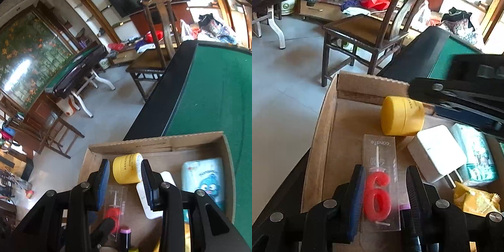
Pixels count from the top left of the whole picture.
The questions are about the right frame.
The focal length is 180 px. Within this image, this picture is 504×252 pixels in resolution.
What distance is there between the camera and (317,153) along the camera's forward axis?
126mm

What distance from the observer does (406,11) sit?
871 mm

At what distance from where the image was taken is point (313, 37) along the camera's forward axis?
174.7 cm

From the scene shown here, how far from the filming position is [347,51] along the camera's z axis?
103.8cm

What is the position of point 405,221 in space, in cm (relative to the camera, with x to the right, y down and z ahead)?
(2.1, 7.4, 12.4)

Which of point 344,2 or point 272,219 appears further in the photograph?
point 344,2

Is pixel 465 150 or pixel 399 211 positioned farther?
pixel 465 150

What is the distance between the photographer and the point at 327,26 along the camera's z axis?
0.943 metres

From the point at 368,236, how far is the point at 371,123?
0.110 meters

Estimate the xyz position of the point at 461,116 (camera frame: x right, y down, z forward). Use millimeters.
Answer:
(64, -8, 127)

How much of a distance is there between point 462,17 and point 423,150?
5.879ft

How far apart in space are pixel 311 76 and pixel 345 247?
1442 mm

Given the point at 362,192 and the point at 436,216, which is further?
the point at 362,192

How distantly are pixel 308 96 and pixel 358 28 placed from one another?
1.950 feet

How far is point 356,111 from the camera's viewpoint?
0.622 feet

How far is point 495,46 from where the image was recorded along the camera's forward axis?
1.618 meters

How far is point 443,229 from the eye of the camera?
0.062 meters
